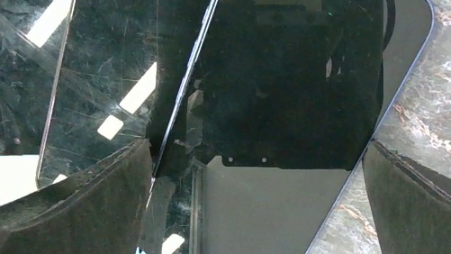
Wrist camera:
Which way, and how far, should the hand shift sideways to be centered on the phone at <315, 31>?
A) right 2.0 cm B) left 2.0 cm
A
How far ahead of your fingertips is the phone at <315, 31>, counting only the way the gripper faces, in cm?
2.3 cm.
